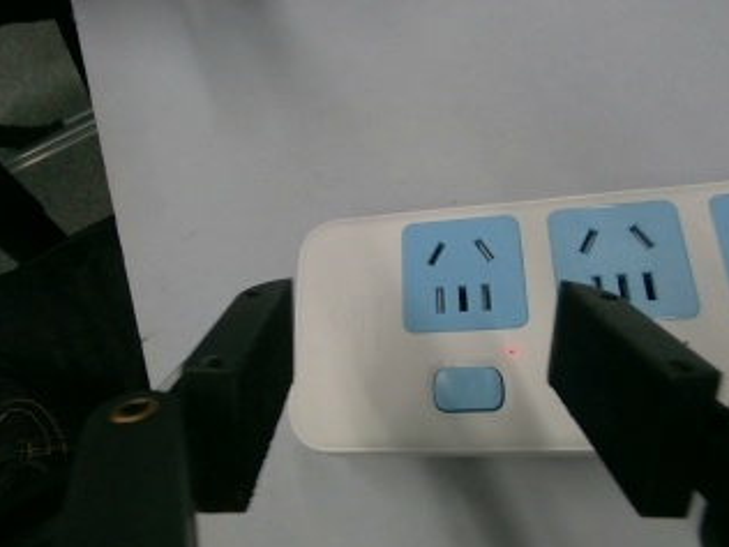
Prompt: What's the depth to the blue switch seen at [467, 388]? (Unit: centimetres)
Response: 13.1 centimetres.

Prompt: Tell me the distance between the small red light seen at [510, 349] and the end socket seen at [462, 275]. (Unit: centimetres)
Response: 2.5 centimetres.

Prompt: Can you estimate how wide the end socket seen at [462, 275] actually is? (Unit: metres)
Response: 0.034 metres.

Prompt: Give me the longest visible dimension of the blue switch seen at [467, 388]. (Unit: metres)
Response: 0.018 metres.

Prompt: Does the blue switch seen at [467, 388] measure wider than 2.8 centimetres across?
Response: Nope.

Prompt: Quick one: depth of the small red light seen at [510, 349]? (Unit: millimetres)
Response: 133 millimetres.

